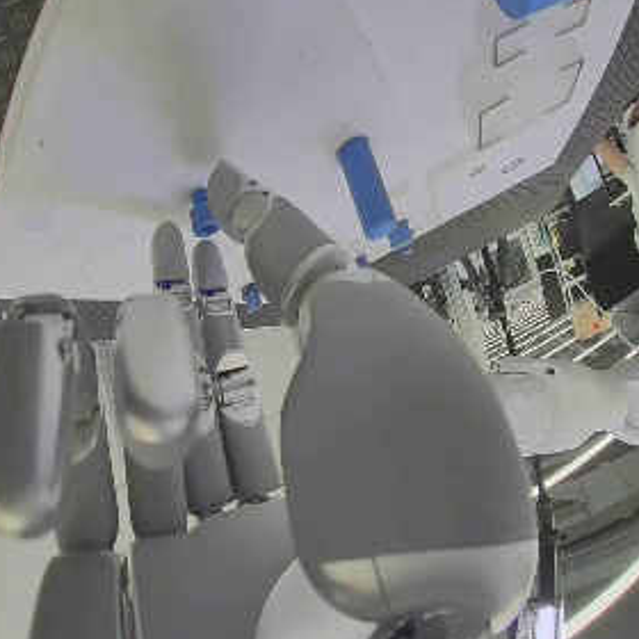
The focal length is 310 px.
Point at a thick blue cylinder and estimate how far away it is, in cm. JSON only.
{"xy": [357, 160], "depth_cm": 13.3}
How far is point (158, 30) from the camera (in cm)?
7.0
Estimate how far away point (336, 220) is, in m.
0.235
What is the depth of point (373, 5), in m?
0.082
